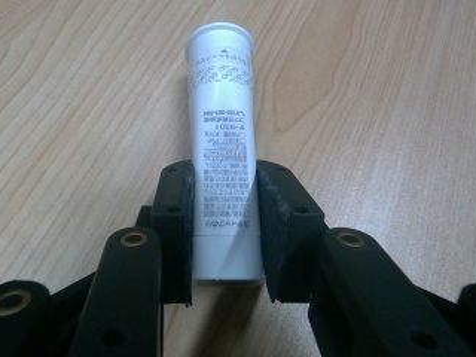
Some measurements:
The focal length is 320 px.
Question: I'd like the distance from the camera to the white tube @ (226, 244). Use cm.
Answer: 8.7 cm

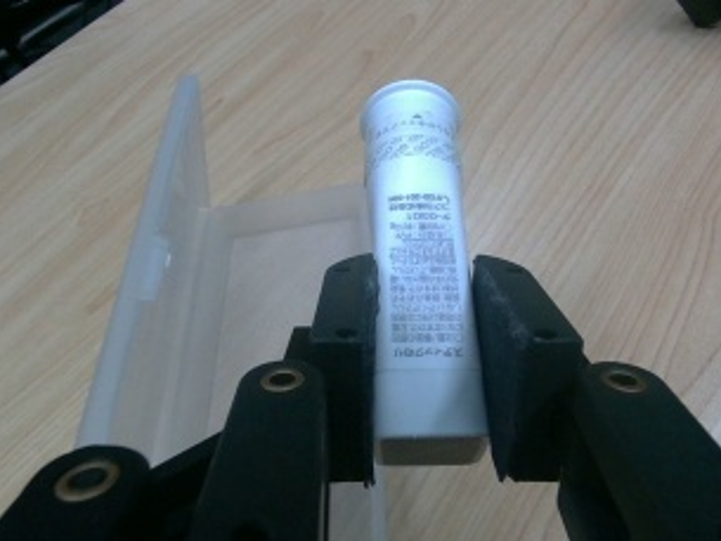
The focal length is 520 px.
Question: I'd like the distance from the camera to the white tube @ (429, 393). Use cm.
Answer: 9.0 cm

